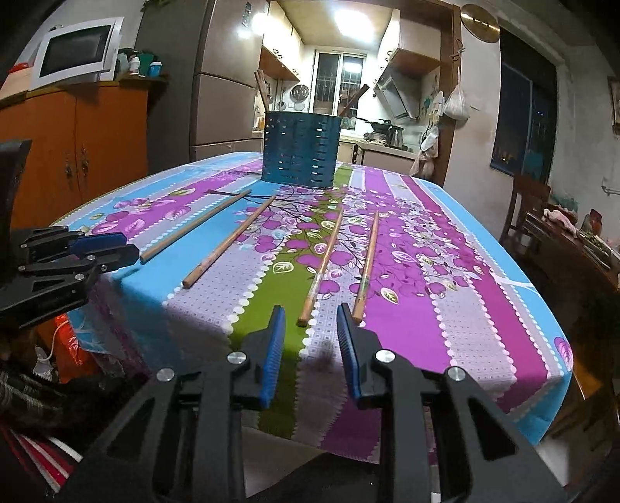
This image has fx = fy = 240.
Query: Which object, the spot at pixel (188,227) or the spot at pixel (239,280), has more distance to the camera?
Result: the spot at pixel (188,227)
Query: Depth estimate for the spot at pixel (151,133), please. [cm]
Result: 89.0 cm
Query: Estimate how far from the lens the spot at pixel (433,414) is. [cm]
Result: 6.2 cm
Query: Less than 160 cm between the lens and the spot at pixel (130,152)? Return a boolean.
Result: true
